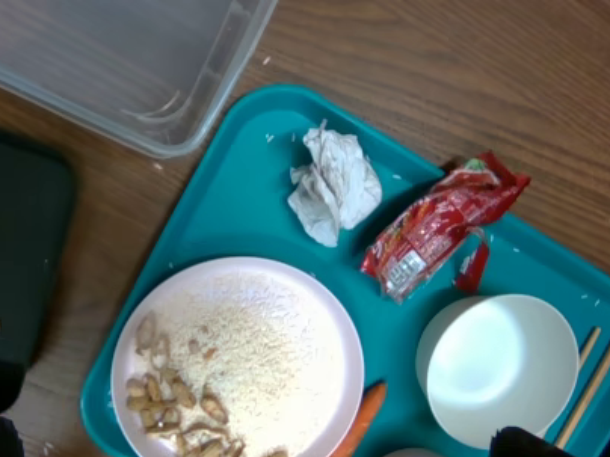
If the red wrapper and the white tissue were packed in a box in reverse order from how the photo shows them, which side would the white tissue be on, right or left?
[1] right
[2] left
[1]
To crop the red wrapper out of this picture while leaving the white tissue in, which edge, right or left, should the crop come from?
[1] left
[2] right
[2]
